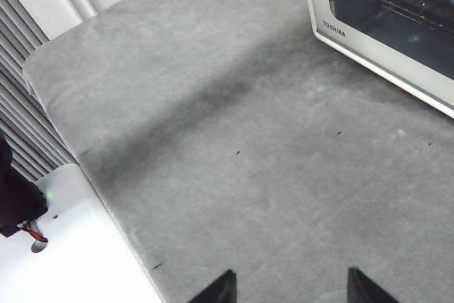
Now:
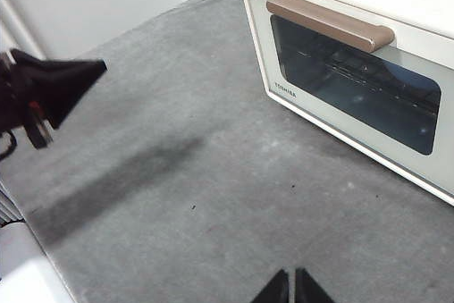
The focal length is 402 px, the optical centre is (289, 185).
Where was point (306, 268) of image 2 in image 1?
[352, 216]
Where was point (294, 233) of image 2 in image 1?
[339, 181]
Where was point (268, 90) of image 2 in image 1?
[316, 31]
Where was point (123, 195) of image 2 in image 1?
[169, 139]
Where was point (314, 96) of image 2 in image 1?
[366, 36]
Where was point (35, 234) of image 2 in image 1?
[86, 174]
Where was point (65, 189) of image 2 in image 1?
[114, 133]
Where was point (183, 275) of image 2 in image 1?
[228, 218]
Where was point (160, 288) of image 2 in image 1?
[206, 229]
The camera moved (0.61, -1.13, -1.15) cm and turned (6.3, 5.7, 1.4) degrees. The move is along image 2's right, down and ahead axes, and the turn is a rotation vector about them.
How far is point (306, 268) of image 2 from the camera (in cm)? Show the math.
Same point in image 1: (352, 216)
Lens distortion: small
Corrected for the turn = (352, 216) rotated by (-6.3, -5.7, -1.4) degrees = (313, 259)
Parallax in y = 259 - 268 = -9 px, too small to triangulate
Estimated depth: about 41.0 cm
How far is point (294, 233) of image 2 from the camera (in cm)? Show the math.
Same point in image 1: (339, 181)
Lens distortion: small
Corrected for the turn = (339, 181) rotated by (-6.3, -5.7, -1.4) degrees = (299, 225)
Parallax in y = 225 - 233 = -8 px, too small to triangulate
Estimated depth: about 43.9 cm
